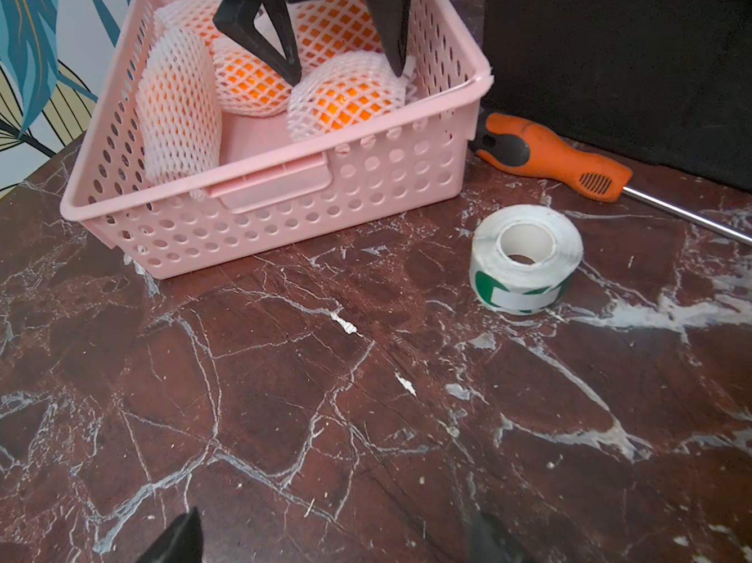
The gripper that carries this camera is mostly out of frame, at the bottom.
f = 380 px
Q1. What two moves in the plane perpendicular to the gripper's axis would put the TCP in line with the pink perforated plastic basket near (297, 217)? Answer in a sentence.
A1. Move 2.5 cm to the left and 2.9 cm up.

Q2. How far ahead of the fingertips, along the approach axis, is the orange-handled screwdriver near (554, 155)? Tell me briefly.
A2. 19.2 cm from the fingertips.

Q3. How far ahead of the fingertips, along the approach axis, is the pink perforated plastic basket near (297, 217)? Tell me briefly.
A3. 19.2 cm from the fingertips.

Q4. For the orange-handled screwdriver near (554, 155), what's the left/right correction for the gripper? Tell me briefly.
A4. Around 13.8 cm to the right.

